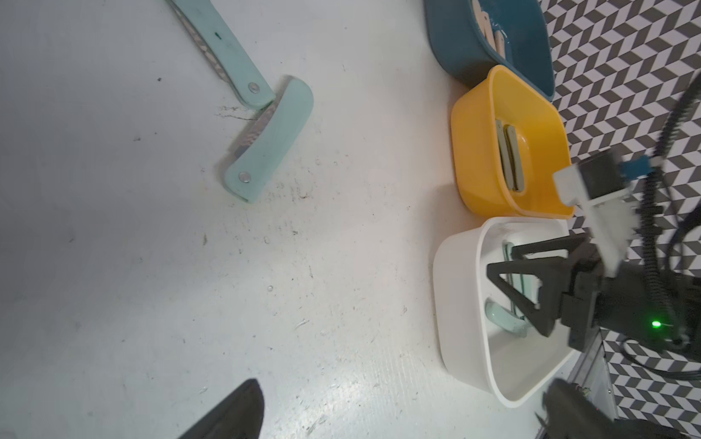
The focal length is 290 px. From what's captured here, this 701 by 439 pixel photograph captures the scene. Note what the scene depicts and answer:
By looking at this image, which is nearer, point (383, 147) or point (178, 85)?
point (178, 85)

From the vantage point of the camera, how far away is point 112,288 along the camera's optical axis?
0.161m

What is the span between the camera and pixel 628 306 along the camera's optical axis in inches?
7.37

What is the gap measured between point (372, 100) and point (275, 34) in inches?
3.87

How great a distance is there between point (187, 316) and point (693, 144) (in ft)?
2.566

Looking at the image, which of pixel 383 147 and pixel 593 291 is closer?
pixel 593 291

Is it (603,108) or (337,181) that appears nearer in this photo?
(337,181)

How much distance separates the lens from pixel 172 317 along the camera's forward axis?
0.172 meters

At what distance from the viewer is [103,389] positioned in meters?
0.153

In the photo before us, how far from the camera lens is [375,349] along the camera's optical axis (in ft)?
0.799

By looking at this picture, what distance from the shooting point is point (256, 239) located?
20.4 centimetres

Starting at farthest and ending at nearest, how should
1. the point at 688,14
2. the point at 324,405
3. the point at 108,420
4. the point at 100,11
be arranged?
the point at 688,14, the point at 324,405, the point at 100,11, the point at 108,420

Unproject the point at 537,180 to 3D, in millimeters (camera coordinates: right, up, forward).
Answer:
(330, 64, 460)

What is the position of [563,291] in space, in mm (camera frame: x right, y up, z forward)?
(175, -55, 211)

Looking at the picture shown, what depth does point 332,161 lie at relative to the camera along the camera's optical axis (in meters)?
0.249

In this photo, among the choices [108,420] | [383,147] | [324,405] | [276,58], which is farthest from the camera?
[383,147]

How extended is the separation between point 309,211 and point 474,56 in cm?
27.4

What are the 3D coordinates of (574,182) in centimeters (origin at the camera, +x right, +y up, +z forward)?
(18.4, 2.9, 21.1)

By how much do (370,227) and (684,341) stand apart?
24.3cm

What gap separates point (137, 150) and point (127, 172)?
1.3cm

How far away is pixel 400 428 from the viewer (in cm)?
24.5

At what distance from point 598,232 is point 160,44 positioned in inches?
12.90

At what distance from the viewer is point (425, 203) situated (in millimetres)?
310
